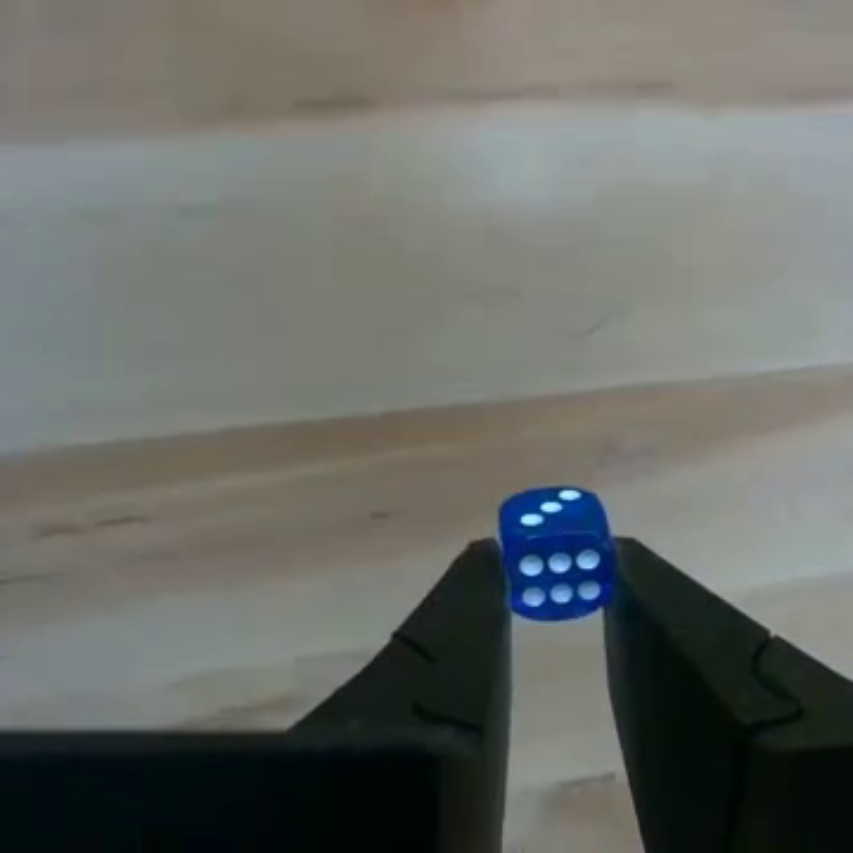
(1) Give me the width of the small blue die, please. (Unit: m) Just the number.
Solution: 0.014
